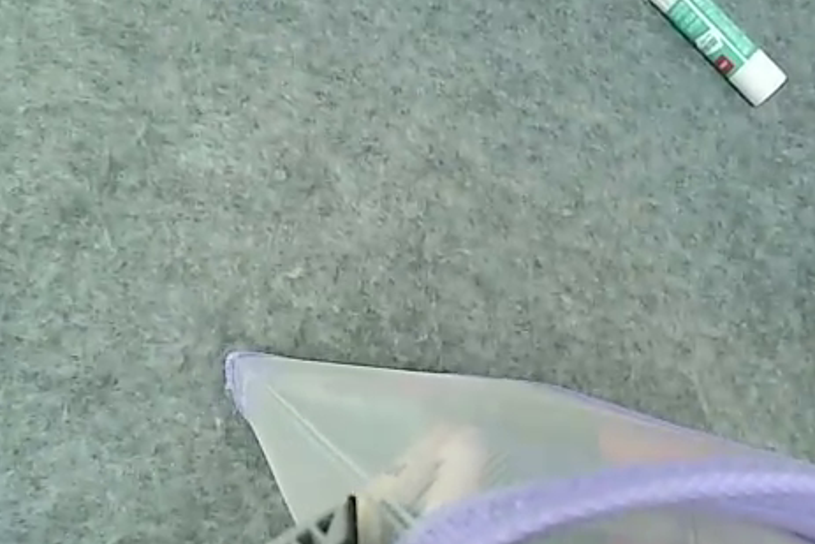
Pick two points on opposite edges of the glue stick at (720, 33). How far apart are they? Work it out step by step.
Physical span ≈ 1.8 cm
Opposite edges: (701, 53), (732, 22)
Apparent span = sqrt((732 - 701)^2 + (53 - 22)^2) = 44 px
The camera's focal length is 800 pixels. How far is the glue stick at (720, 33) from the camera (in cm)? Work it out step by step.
Distance = focal length * physical span / apparent span = 800 * 1.8 / 44 = 32.7 cm
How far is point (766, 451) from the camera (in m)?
0.336
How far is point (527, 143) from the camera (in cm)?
31.4
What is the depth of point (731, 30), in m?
0.347
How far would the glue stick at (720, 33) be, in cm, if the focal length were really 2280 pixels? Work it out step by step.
Distance = focal length * physical span / apparent span = 2280 * 1.8 / 44 = 93.3 cm
